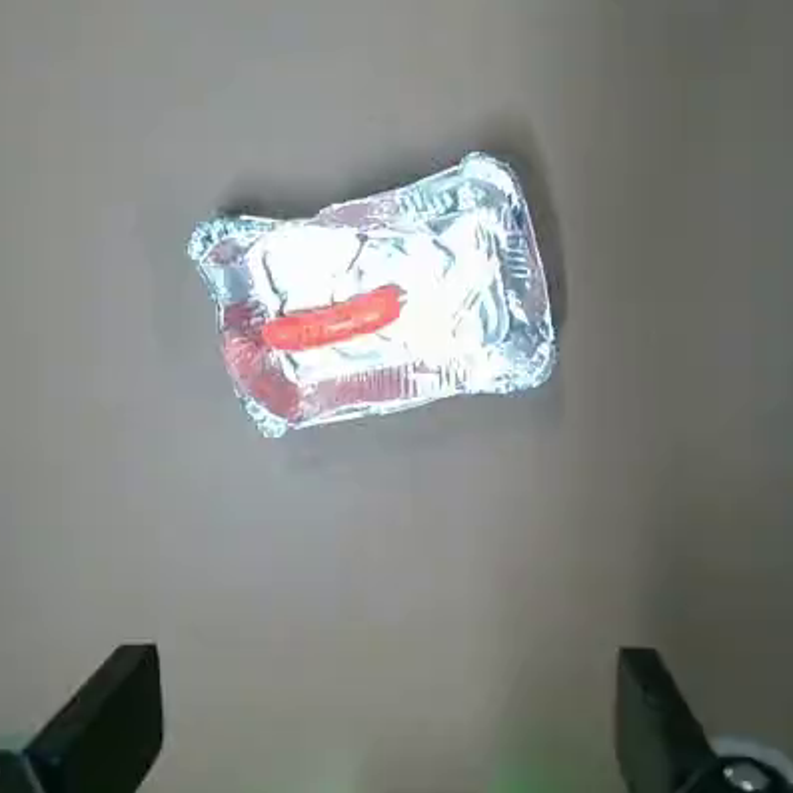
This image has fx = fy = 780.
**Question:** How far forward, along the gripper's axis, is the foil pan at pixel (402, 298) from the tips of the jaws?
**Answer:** about 0.409 m

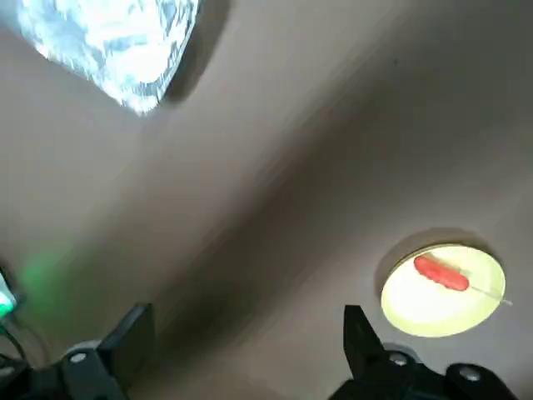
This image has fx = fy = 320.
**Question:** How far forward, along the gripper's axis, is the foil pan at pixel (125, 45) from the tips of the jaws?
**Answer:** about 0.242 m

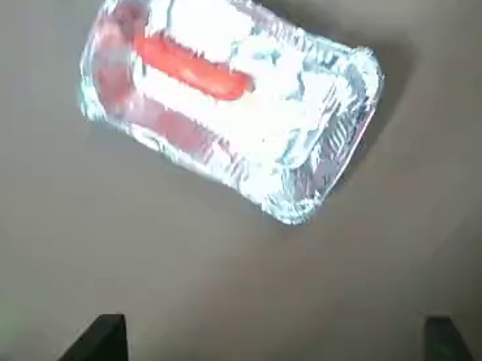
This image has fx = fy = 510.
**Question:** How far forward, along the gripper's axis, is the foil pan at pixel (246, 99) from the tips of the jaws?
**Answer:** about 0.290 m

